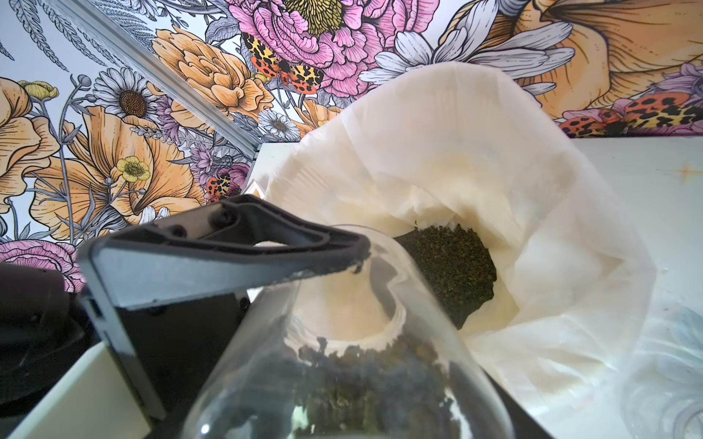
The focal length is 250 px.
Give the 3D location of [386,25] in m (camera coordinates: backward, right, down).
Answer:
(-0.350, 0.058, -0.271)

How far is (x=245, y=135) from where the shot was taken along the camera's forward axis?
0.783m

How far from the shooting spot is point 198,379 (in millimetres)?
108

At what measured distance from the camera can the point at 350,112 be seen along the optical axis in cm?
24.7

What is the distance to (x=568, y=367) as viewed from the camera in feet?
0.409

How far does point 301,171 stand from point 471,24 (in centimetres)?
28.5

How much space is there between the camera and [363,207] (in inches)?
13.88

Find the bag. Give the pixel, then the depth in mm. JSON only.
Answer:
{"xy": [476, 159], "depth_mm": 264}

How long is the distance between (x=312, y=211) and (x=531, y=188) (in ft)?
0.720

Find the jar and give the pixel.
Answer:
(342, 361)

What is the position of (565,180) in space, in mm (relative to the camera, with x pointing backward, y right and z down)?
(-152, 136, -28)

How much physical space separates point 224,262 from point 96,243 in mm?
45

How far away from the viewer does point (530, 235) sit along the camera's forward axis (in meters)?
0.192

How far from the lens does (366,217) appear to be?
0.372 meters

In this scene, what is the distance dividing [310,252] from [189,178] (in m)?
0.760

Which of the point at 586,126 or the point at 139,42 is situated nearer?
the point at 586,126

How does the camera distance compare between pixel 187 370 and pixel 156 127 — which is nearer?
pixel 187 370

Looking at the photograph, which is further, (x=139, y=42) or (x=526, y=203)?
(x=139, y=42)

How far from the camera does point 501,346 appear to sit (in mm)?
158
